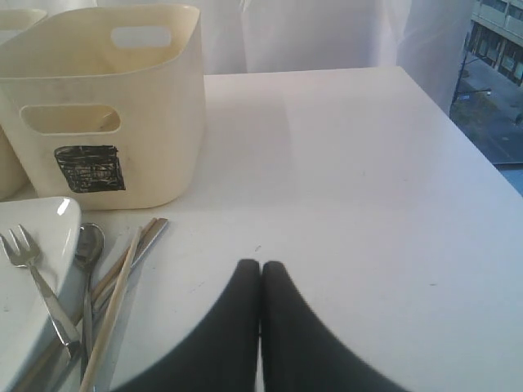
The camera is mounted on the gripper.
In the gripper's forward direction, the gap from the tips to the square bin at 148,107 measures 22.3 cm.
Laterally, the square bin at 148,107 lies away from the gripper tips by 8.7 cm to the left.
